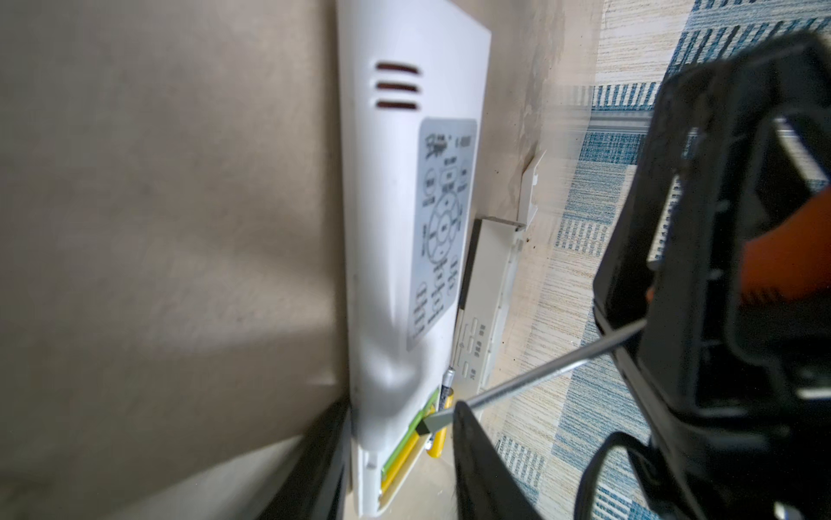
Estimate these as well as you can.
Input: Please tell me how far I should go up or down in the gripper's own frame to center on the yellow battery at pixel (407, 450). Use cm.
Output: The up/down offset of the yellow battery at pixel (407, 450) from the tool axis, in the end effector's frame, is 4 cm down.
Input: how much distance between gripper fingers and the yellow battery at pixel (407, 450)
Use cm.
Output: 4 cm away.
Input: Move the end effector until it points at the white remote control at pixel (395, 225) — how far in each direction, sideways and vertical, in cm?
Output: 0 cm left and 6 cm up, then it's aligned.
